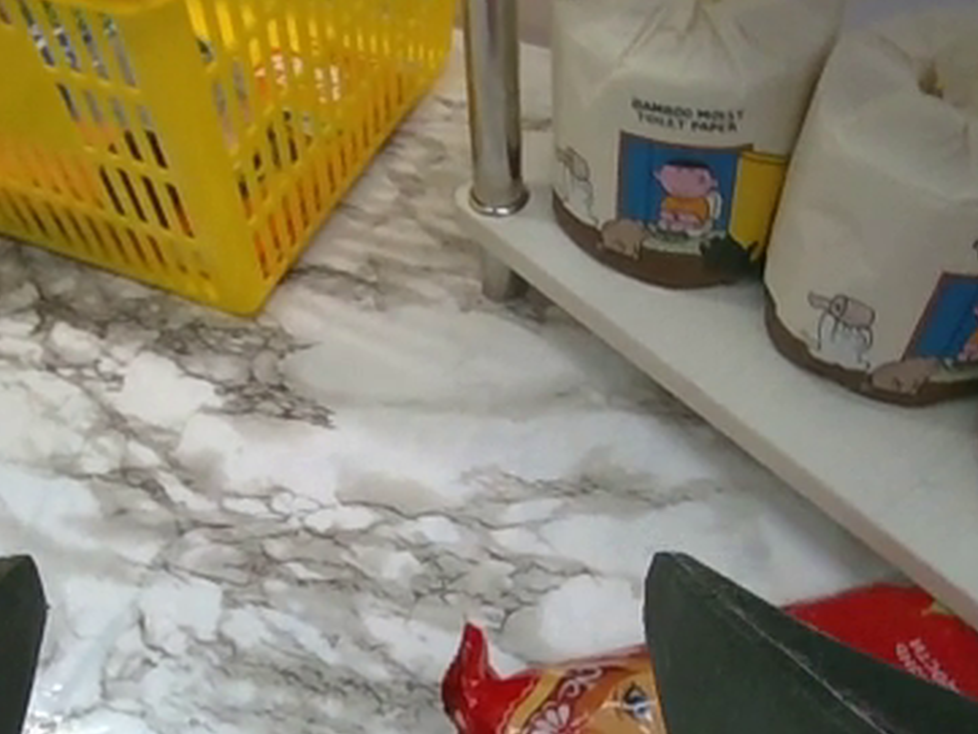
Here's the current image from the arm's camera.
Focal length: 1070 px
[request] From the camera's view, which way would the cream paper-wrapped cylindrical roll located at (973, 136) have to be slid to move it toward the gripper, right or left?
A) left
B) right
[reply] A
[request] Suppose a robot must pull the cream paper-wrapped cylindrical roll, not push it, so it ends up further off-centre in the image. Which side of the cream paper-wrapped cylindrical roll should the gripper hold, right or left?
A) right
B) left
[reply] A
